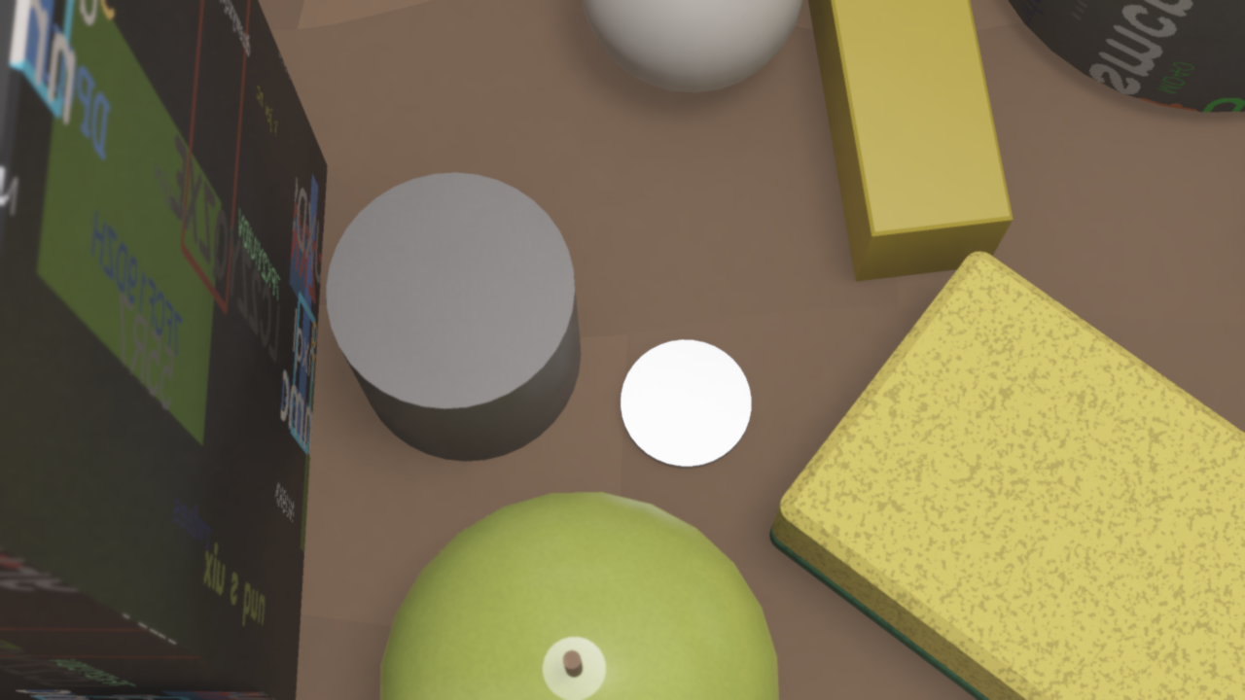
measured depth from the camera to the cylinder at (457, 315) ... 289 millimetres
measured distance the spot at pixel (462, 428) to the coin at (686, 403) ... 44 millimetres
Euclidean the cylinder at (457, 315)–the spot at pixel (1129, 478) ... 109 millimetres
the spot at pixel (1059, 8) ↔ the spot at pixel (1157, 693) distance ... 120 millimetres
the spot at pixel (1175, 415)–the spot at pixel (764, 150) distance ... 89 millimetres
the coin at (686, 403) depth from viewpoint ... 320 millimetres
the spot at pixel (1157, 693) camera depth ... 280 millimetres
